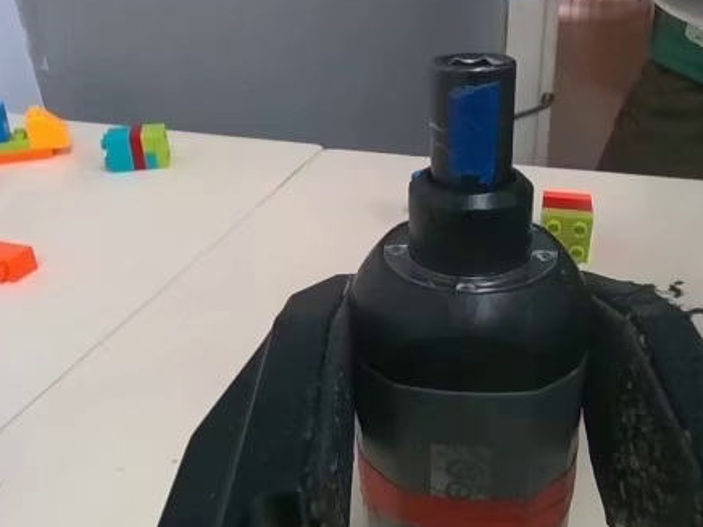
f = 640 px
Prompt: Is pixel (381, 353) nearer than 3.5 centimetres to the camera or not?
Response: nope

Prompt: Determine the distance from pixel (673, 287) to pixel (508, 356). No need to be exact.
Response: 33 centimetres

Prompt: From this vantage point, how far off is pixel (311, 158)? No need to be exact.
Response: 58 centimetres

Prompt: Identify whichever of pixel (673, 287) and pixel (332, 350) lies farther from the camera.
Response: pixel (673, 287)

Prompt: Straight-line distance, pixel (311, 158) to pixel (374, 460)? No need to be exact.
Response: 51 centimetres

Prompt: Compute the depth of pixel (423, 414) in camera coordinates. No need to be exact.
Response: 8 centimetres

